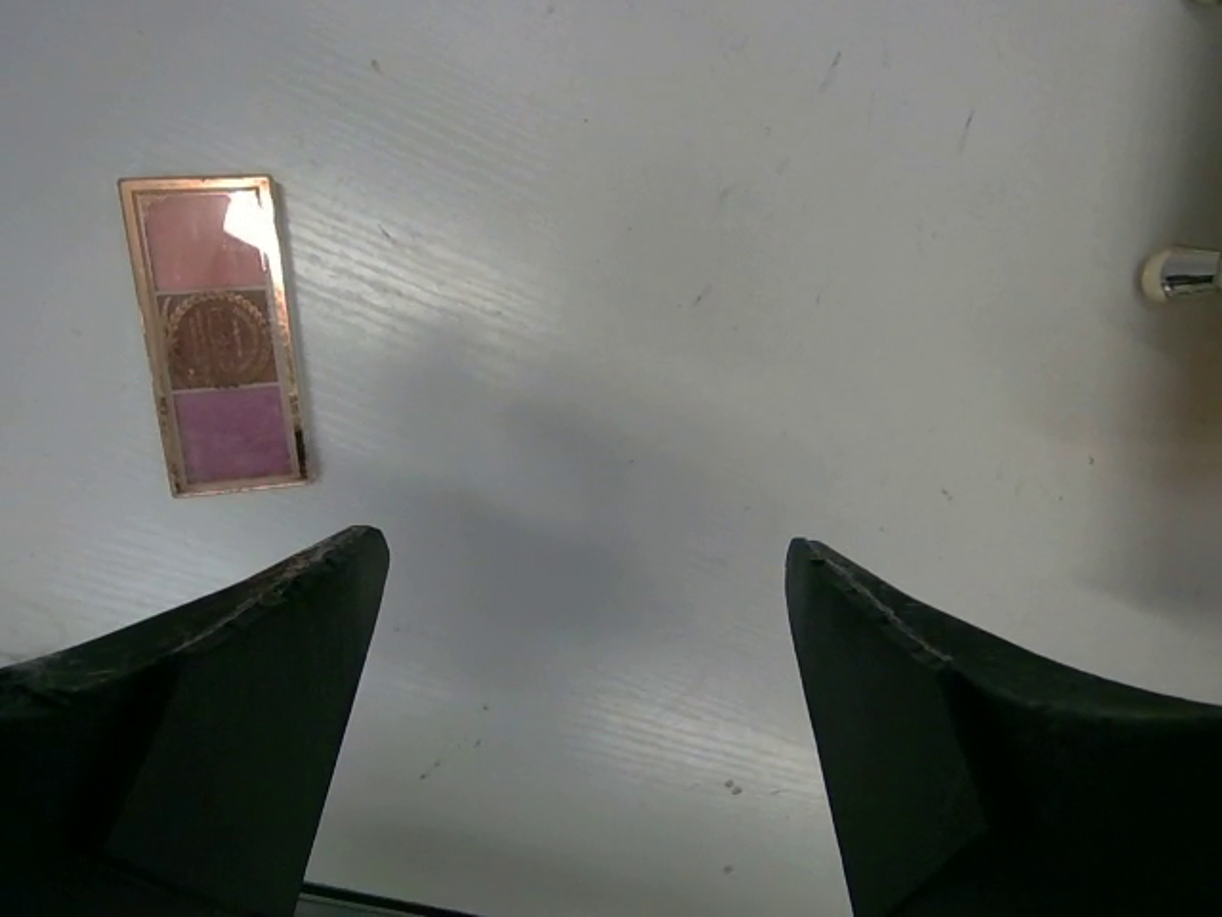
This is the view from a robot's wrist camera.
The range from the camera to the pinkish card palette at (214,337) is 10 inches.
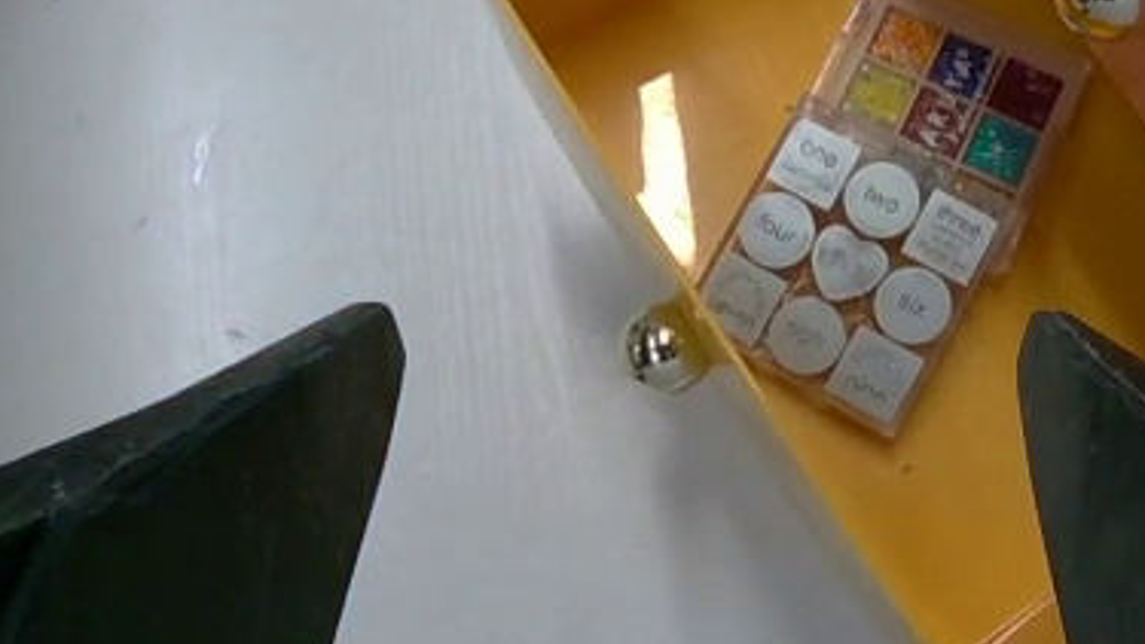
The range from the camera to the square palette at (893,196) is 12 inches.
